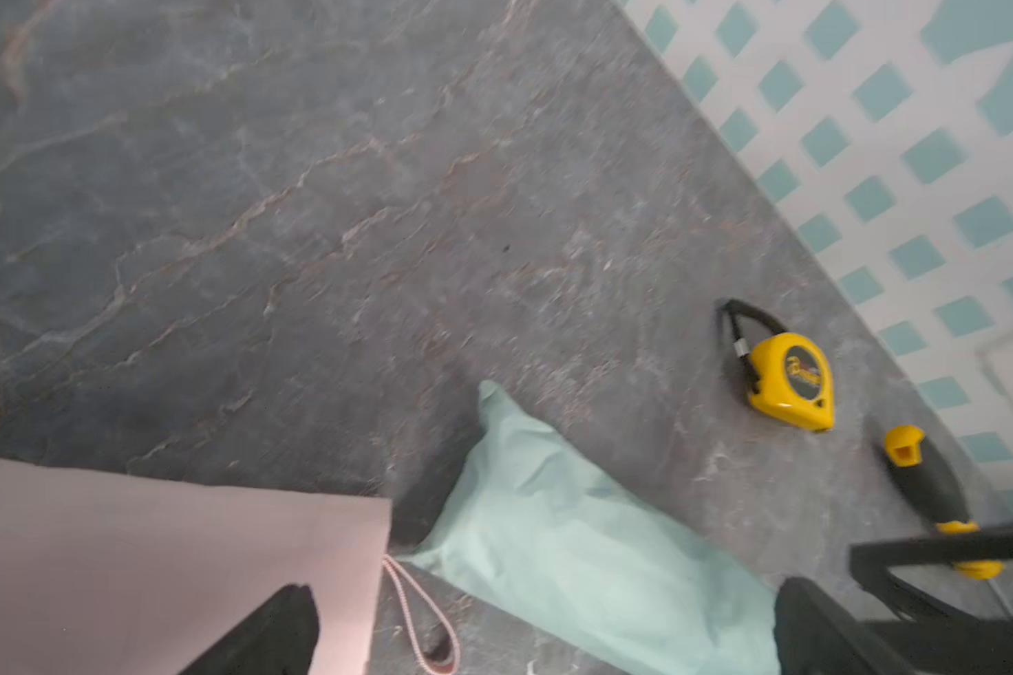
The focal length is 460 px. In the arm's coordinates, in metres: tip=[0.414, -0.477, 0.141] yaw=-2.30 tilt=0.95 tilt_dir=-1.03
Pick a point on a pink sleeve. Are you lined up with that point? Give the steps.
Pink sleeve: at (87, 596)
Spot straight below the gripper: (428, 595)
Gap right in the image ≈ -0.106 m
Gap up in the image ≈ 0.002 m
Image right, in the arm's axes = (cos(yaw), sin(yaw)) = (cos(-2.30), sin(-2.30)) = (-0.666, -0.746)
Image up, in the arm's axes = (-sin(yaw), cos(yaw)) = (0.746, -0.666)
Move = gap right × image right + gap up × image up = -0.106 × (-0.666, -0.746) + 0.002 × (0.746, -0.666) = (0.072, 0.078) m
Target = tip + move = (0.414, -0.477) + (0.072, 0.078) = (0.486, -0.399) m
Length of the move = √(0.072² + 0.078²) = 0.106 m
Lined up (within 0.02 m)? 0.106 ≥ 0.02, so no
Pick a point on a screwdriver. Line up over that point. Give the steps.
Screwdriver: at (929, 486)
Spot straight below the gripper: (428, 595)
Gap right in the image ≈ 0.337 m
Gap up in the image ≈ 0.061 m
Image right, in the arm's axes = (cos(yaw), sin(yaw)) = (cos(-2.30), sin(-2.30)) = (-0.666, -0.746)
Image up, in the arm's axes = (-sin(yaw), cos(yaw)) = (0.746, -0.666)
Move = gap right × image right + gap up × image up = 0.337 × (-0.666, -0.746) + 0.061 × (0.746, -0.666) = (-0.179, -0.292) m
Target = tip + move = (0.414, -0.477) + (-0.179, -0.292) = (0.235, -0.769) m
Length of the move = √((-0.179)² + (-0.292)²) = 0.342 m
Already lined up (within 0.02 m)? 0.342 ≥ 0.02, so no
